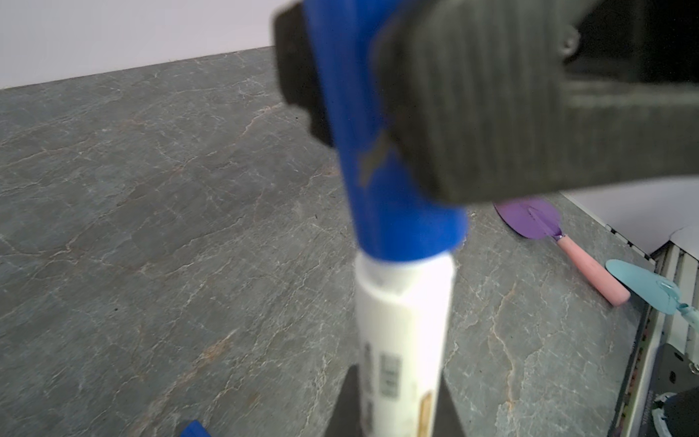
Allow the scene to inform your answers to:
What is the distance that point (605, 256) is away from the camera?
459 millimetres

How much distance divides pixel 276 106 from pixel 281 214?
0.20 meters

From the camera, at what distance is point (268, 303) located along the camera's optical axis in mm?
336

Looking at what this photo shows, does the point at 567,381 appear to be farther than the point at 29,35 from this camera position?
No

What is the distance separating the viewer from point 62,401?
27.1 cm

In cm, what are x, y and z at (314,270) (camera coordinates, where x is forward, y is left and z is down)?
(36.5, 3.3, 4.9)

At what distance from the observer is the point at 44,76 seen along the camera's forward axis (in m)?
0.46

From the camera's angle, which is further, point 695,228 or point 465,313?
point 695,228

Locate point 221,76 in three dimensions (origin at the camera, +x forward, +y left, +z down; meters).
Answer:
(0.535, 0.195, -0.208)

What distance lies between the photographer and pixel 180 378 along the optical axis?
28.9 centimetres

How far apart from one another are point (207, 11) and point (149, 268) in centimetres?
39.6

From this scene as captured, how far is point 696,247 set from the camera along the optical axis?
0.49 metres

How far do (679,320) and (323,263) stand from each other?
468 millimetres

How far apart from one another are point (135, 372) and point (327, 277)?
0.17 metres

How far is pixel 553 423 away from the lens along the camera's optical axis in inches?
12.26

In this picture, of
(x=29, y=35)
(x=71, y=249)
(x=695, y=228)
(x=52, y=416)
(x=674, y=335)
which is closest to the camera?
(x=52, y=416)

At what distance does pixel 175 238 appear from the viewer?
1.181ft
